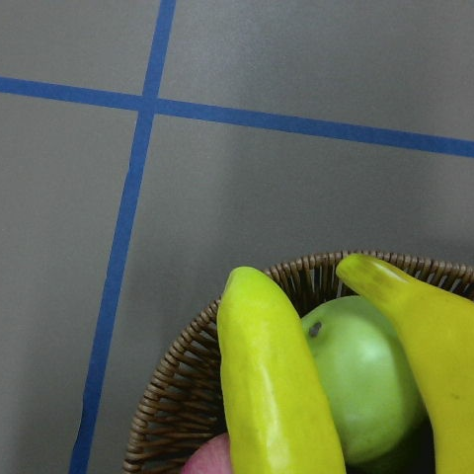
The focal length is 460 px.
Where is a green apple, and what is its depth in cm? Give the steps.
Location: (367, 382)
Endpoints: (341, 298), (390, 450)
Span in pixels = √((390 - 341)² + (450 - 298)²) = 160 px
Real span ≈ 6.3 cm
Depth = focal length × real span / span in pixels = 460 × 6.3 / 160 = 18.1 cm
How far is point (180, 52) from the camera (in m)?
0.287
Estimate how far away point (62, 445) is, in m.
0.260
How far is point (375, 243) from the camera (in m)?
0.264
